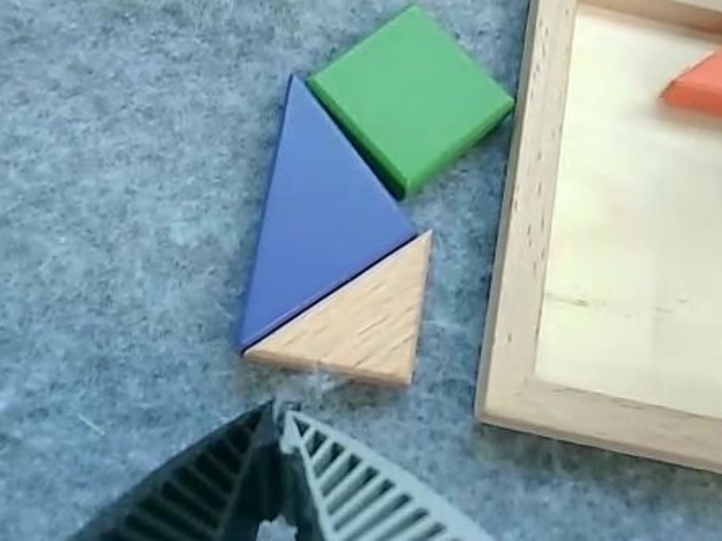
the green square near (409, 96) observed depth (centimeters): 16.3
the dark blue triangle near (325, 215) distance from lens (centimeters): 15.2
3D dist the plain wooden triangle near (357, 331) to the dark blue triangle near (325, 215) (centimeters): 2.5
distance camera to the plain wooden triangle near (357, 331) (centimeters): 14.6
